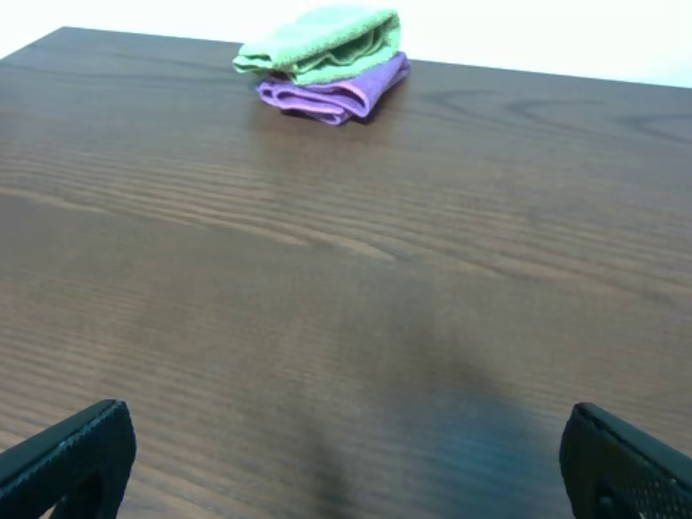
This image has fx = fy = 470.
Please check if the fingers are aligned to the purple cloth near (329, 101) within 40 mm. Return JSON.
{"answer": true}
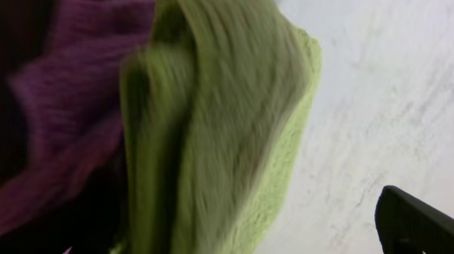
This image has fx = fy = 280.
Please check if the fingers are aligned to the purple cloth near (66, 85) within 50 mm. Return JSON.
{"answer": false}
